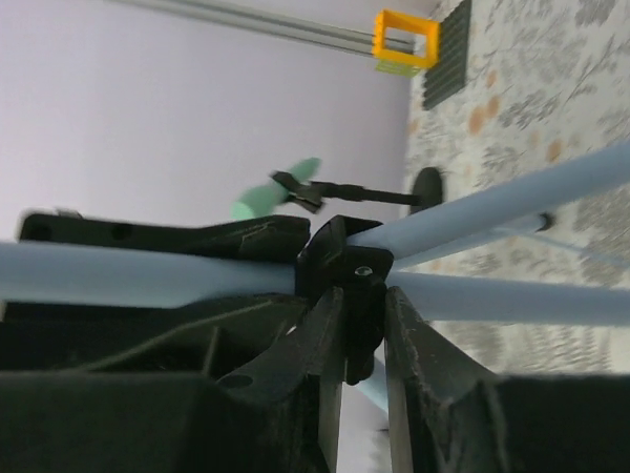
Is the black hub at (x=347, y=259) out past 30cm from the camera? nope
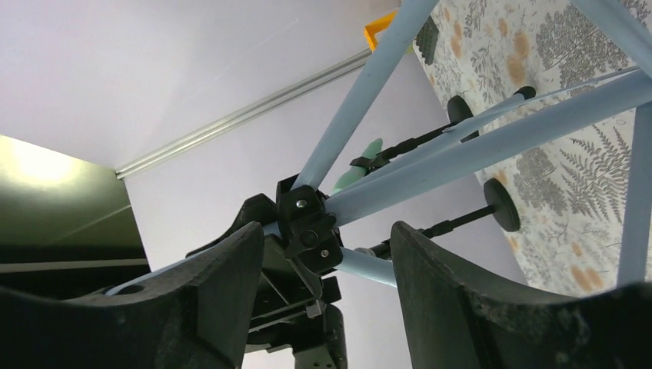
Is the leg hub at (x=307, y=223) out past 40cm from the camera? nope
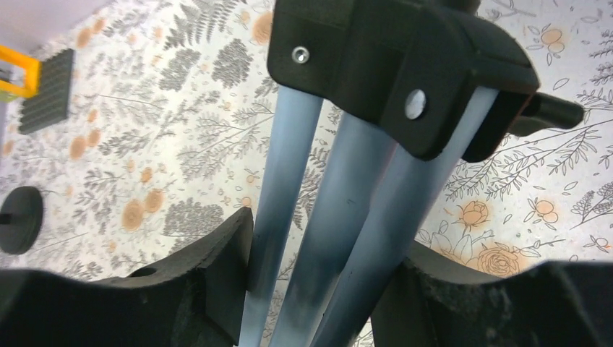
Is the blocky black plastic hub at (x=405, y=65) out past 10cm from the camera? nope
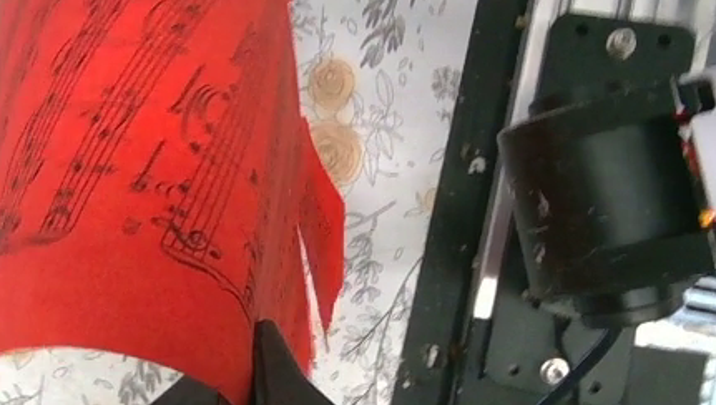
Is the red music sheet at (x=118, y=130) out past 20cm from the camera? nope
